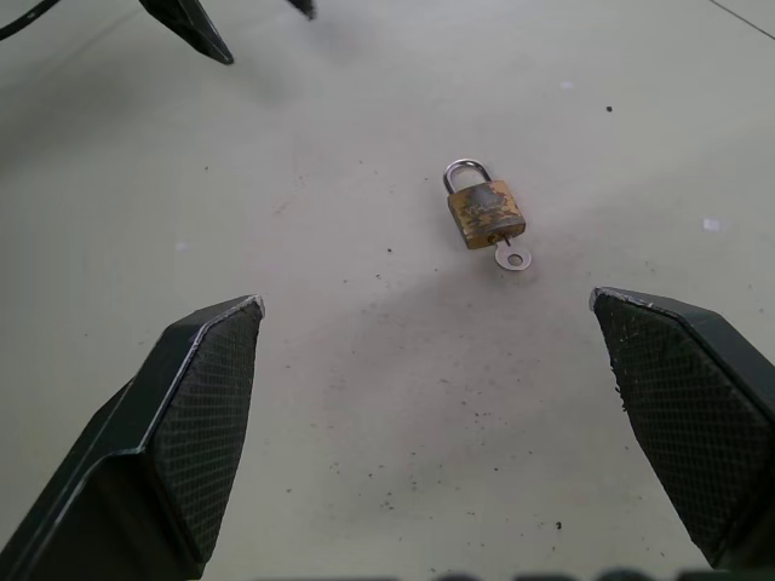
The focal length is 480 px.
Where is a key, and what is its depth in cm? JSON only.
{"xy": [511, 256], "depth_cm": 18.7}
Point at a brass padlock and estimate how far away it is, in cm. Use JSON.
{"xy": [486, 211], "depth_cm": 19.0}
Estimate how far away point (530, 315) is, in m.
0.172
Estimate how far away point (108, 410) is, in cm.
6.1
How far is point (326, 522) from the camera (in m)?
0.141
